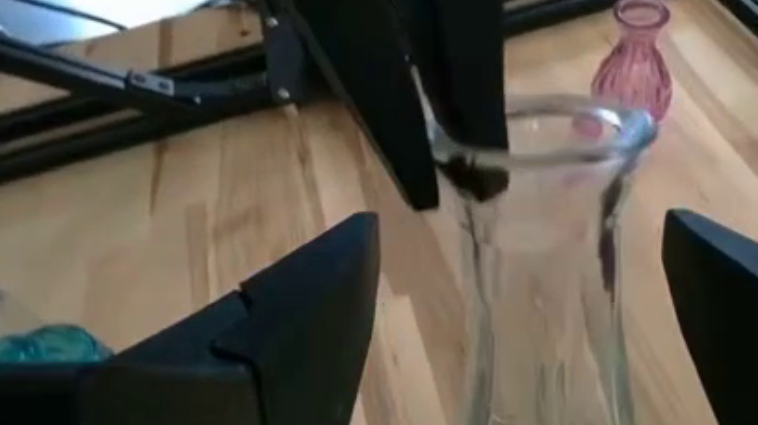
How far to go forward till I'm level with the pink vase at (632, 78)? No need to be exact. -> 13 inches.
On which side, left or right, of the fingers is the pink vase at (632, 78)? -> Right.
